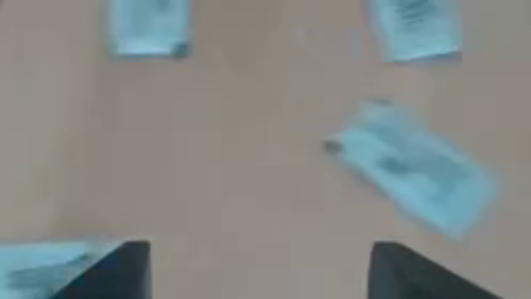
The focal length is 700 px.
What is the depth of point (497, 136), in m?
0.286
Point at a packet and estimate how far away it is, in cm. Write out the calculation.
Position in the image: (413, 164)
Edges: (349, 121), (480, 215)
Apparent size = √((480 − 349)² + (215 − 121)²) = 161 px
Real size ≈ 6.3 cm
Distance from the camera = focal length × real size / apparent size = 700 × 6.3 / 161 = 27.4 cm
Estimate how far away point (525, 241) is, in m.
0.265
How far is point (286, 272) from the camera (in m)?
0.260
